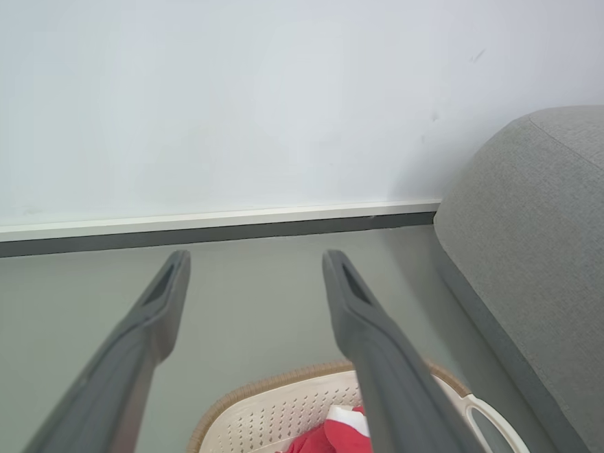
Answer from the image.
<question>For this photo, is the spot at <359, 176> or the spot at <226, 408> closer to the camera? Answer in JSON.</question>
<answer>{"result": "spot at <226, 408>"}</answer>
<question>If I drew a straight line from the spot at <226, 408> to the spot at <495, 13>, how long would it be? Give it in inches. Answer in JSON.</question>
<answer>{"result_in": 24.4}</answer>
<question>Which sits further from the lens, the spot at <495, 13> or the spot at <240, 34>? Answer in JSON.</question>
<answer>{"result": "spot at <495, 13>"}</answer>
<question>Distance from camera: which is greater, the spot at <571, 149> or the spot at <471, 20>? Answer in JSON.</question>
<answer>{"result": "spot at <471, 20>"}</answer>
